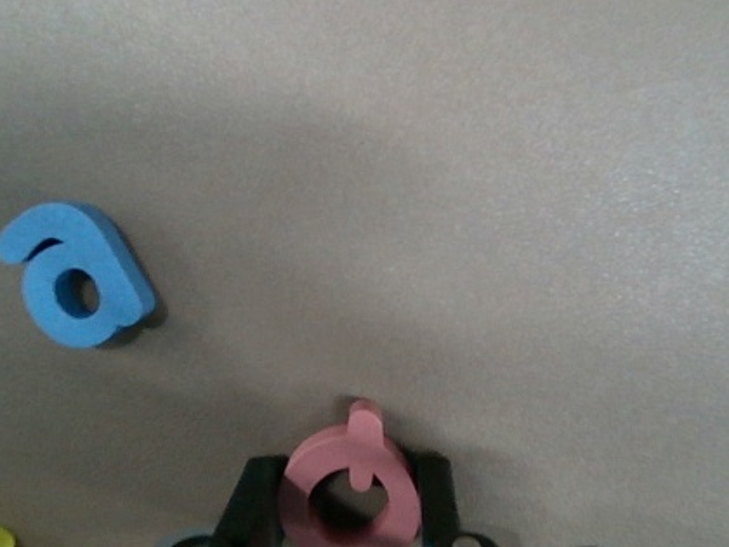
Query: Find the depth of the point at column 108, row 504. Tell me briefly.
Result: Somewhere near 165 millimetres.
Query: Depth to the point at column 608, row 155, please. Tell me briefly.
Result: Approximately 147 millimetres.
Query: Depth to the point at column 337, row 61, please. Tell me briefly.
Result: 148 millimetres or so.
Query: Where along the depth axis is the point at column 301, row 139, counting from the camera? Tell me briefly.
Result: I'd estimate 151 millimetres.
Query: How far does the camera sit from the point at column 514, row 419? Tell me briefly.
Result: The camera is 156 millimetres from the point at column 514, row 419.
